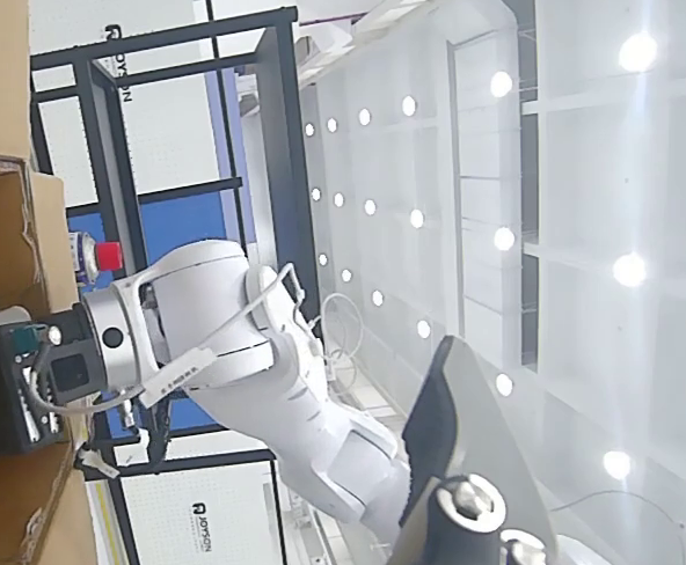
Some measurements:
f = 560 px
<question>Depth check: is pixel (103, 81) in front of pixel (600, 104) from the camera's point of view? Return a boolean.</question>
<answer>true</answer>
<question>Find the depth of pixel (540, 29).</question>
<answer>about 5.29 m</answer>
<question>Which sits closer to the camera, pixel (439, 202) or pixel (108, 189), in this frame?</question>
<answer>pixel (108, 189)</answer>
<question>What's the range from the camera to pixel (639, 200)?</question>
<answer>about 4.94 m</answer>
